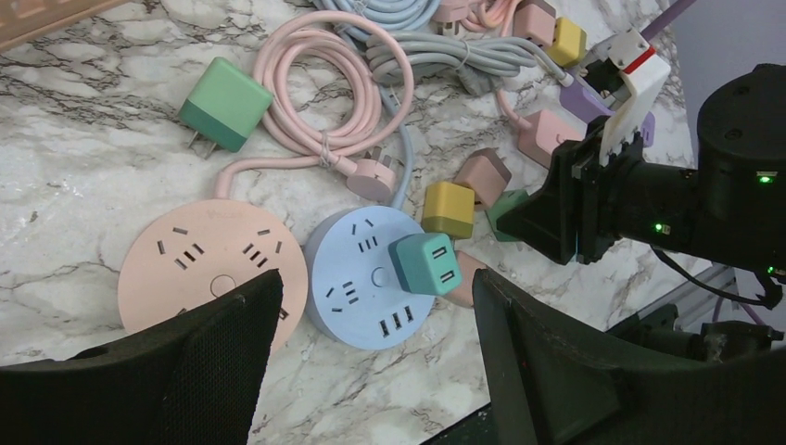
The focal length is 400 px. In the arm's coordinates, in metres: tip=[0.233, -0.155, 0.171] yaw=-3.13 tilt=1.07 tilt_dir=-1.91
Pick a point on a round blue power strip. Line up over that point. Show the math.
Round blue power strip: pixel (367, 314)
Where the gripper would land: (264, 271)
Offset right in the image: about 0.068 m
Offset up in the image: about -0.032 m
Image right, in the arm's axes = (cos(yaw), sin(yaw)) = (cos(-3.13), sin(-3.13)) = (-1.000, -0.012)
Image up, in the arm's axes = (-sin(yaw), cos(yaw)) = (0.012, -1.000)
Move = offset right * image right + offset up * image up = 0.068 * (-1.000, -0.012) + (-0.032) * (0.012, -1.000) = (-0.068, 0.031) m
New position = tip + move = (0.233, -0.155) + (-0.068, 0.031) = (0.165, -0.124) m
Distance to move = sqrt((-0.068)^2 + 0.031^2) = 0.075 m
Already lined up (within 0.02 m)? 0.075 >= 0.02, so no
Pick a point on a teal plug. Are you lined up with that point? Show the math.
Teal plug: pixel (227, 102)
Where the gripper would land: (264, 271)
Offset right in the image: about -0.035 m
Offset up in the image: about 0.104 m
Image right, in the arm's axes = (cos(yaw), sin(yaw)) = (cos(-3.13), sin(-3.13)) = (-1.000, -0.012)
Image up, in the arm's axes = (-sin(yaw), cos(yaw)) = (0.012, -1.000)
Move = offset right * image right + offset up * image up = -0.035 * (-1.000, -0.012) + 0.104 * (0.012, -1.000) = (0.036, -0.104) m
New position = tip + move = (0.233, -0.155) + (0.036, -0.104) = (0.269, -0.259) m
Distance to move = sqrt(0.036^2 + (-0.104)^2) = 0.110 m
Lined up (within 0.02 m)? 0.110 >= 0.02, so no
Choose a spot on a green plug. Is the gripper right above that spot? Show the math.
Green plug: pixel (514, 197)
Where the gripper would land: (264, 271)
Offset right in the image: about 0.220 m
Offset up in the image: about 0.068 m
Image right, in the arm's axes = (cos(yaw), sin(yaw)) = (cos(-3.13), sin(-3.13)) = (-1.000, -0.012)
Image up, in the arm's axes = (-sin(yaw), cos(yaw)) = (0.012, -1.000)
Move = offset right * image right + offset up * image up = 0.220 * (-1.000, -0.012) + 0.068 * (0.012, -1.000) = (-0.219, -0.071) m
New position = tip + move = (0.233, -0.155) + (-0.219, -0.071) = (0.014, -0.226) m
Distance to move = sqrt((-0.219)^2 + (-0.071)^2) = 0.230 m
Lined up (within 0.02 m)? 0.230 >= 0.02, so no
